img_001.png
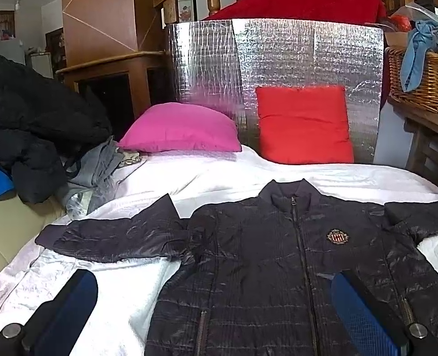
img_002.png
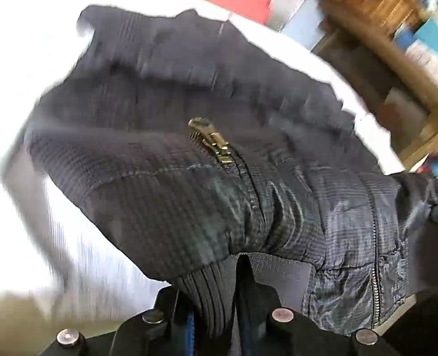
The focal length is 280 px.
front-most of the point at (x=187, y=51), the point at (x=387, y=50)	The point at (x=187, y=51).
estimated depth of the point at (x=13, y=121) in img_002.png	20 cm.
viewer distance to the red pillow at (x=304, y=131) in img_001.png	110 cm.
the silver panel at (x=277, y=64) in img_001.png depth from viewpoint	116 cm.
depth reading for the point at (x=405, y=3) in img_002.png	62 cm.
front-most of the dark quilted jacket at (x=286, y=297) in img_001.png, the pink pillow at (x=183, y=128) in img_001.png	The dark quilted jacket.
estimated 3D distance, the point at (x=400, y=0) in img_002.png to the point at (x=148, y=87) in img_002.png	92 cm.
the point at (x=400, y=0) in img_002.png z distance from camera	62 cm.
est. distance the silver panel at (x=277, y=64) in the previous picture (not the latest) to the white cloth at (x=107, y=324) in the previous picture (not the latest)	118 cm.
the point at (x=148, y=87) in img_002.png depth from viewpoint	27 cm.
